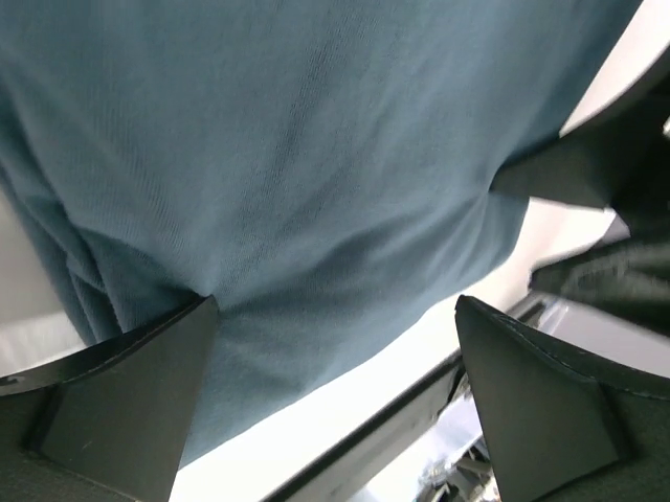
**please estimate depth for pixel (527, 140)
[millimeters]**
225

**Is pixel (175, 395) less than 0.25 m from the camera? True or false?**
true

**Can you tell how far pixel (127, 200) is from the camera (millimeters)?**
105

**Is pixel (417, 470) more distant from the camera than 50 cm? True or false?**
true

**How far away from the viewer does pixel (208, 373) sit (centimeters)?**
15.8

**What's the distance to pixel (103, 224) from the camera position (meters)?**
0.107

